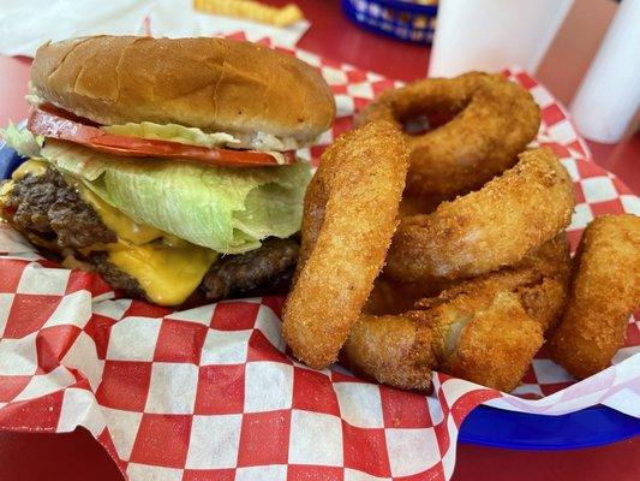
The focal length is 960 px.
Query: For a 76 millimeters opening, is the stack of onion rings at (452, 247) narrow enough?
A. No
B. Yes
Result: A
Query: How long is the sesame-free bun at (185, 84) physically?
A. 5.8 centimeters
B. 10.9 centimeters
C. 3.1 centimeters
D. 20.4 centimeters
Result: B
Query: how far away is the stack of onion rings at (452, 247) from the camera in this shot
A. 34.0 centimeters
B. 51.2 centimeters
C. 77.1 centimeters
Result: A
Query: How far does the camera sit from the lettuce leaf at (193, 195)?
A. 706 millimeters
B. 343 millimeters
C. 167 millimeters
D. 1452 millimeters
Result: B
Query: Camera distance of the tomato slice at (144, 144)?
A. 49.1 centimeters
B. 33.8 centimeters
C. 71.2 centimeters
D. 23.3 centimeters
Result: B
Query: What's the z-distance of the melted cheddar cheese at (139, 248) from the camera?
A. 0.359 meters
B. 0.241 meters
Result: A
